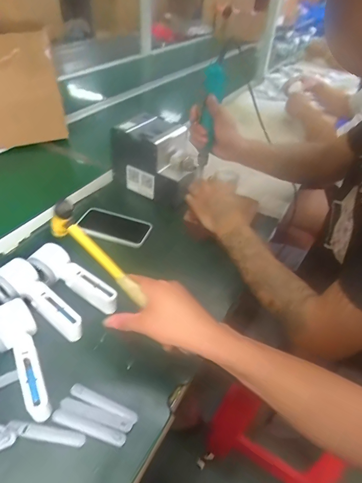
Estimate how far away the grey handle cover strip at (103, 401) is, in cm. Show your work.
Edge pixels: (71, 388), (137, 420)
Physical size ≈ 9.6 cm
Apparent size = √((137 - 71)² + (420 - 388)²) = 73 px
Focal length ≈ 330 px
Distance from the camera = focal length · physical size / apparent size = 330 · 9.6 / 73 = 43.4 cm
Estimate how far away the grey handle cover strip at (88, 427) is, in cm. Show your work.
Edge pixels: (53, 413), (125, 442)
Physical size ≈ 9.5 cm
Apparent size = √((125 - 53)² + (442 - 413)²) = 78 px
Distance from the camera = focal length · physical size / apparent size = 330 · 9.5 / 78 = 40.2 cm
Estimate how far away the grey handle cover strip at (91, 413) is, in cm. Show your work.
Edge pixels: (61, 400), (132, 427)
Physical size ≈ 9.6 cm
Apparent size = √((132 - 61)² + (427 - 400)²) = 76 px
Distance from the camera = focal length · physical size / apparent size = 330 · 9.6 / 76 = 41.7 cm
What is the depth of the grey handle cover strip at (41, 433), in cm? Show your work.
Edge pixels: (7, 425), (86, 440)
Physical size ≈ 9.6 cm
Apparent size = √((86 - 7)² + (440 - 425)²) = 80 px
Distance from the camera = focal length · physical size / apparent size = 330 · 9.6 / 80 = 39.6 cm
